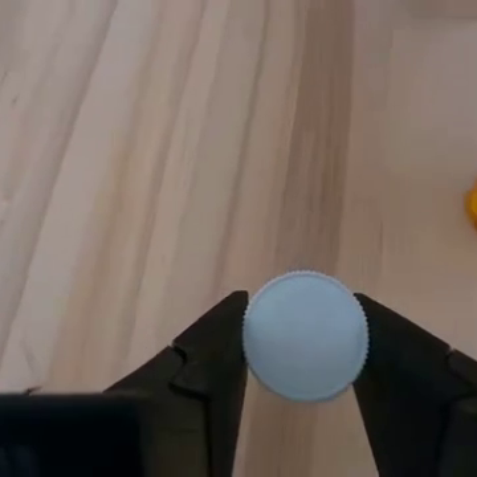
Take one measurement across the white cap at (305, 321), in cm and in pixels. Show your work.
Physical size ≈ 2.7 cm
Opposite edges: (305, 272), (305, 400)
Size in the image = 400 - 272 = 128 px
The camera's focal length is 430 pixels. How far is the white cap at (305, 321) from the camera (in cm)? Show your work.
Distance = focal length * physical size / size in the image = 430 * 2.7 / 128 = 9.1 cm
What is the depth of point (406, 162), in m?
0.202
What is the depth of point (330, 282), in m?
0.095
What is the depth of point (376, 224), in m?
0.193
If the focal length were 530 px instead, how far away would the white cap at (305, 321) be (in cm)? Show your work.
Distance = focal length * physical size / size in the image = 530 * 2.7 / 128 = 11.2 cm
